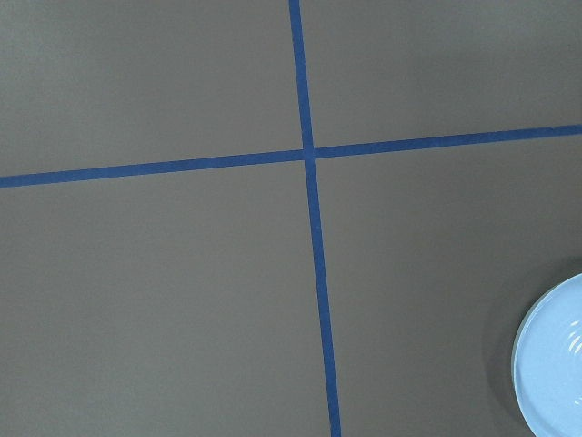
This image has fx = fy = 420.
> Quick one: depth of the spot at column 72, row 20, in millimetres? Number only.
379
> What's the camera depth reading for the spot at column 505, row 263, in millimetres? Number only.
398
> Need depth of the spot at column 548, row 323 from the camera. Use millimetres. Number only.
394
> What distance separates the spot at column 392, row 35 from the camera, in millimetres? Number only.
391
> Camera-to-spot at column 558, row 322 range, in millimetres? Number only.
393
